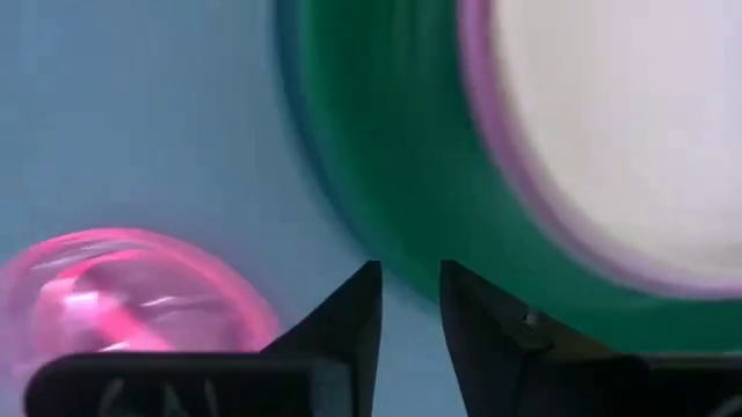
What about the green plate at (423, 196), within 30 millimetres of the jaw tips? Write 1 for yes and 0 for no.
0
